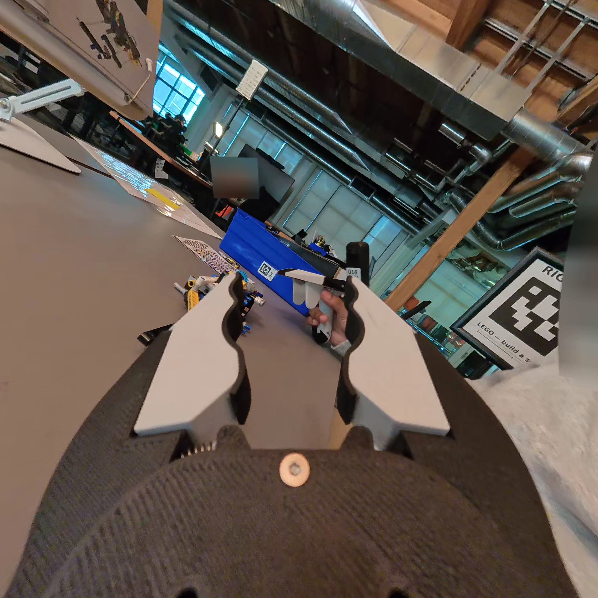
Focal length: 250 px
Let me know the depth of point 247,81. Roughly 253 centimeters.
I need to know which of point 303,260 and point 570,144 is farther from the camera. Point 570,144, it's more distant.
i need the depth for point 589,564 About 16 centimeters.
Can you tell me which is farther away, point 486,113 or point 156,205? Point 486,113 is further away.
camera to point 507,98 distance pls Approximately 208 centimeters.
